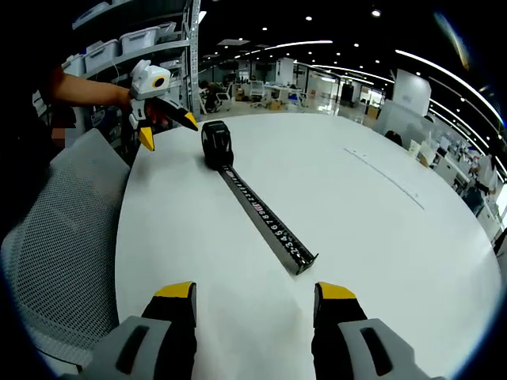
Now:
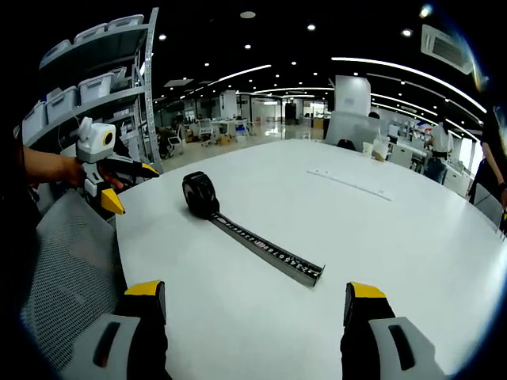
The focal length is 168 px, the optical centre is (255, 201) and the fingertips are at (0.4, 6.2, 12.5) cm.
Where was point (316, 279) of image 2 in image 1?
[301, 267]
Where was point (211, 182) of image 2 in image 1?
[228, 133]
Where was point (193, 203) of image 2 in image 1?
[206, 151]
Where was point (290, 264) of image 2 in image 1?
[279, 238]
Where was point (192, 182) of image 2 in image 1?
[208, 129]
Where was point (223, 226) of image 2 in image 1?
[229, 179]
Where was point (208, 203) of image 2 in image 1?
[222, 154]
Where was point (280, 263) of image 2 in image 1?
[270, 234]
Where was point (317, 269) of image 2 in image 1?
[308, 256]
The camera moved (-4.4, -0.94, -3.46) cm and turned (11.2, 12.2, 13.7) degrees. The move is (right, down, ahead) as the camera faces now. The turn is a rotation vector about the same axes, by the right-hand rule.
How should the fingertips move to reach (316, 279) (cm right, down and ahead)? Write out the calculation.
Match in image 1: (301, 267)
Lens distortion: too large to triangulate
Depth by eye ≈ 18.5 cm
Right of the camera ≈ 7.6 cm
Down from the camera ≈ 9.7 cm
From the fingertips = (right, down, depth) - fingertips = (7.6, 9.7, 18.5) - (0.4, 6.2, 12.5) = (7.2, 3.5, 6.0) cm
Between the fingers? no
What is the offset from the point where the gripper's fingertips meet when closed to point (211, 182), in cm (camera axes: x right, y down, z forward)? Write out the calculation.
Match in image 1: (228, 133)
Lens distortion: small
Without the rotation = (228, 133) rotated by (-11.2, -12.2, -13.7) degrees = (180, 178)
Parallax in x = 180 - 211 = -31 px
Pixels from centre = 180 - 255 = -75 px
Depth = (focal length · move right - pixels from centre · move ahead) / parallax = (168 · (-4.4) - (-75) · (-3.46)) / (-31) = (-739.2 - 259.5) / (-31) = -998.7 / (-31) = 32.2 cm
Right of the camera ≈ -8.8 cm
Down from the camera ≈ -3.8 cm
From the fingertips = (right, down, depth) - fingertips = (-8.8, -3.8, 32.2) - (0.4, 6.2, 12.5) = (-9.2, -10.0, 19.7) cm
Between the fingers? no
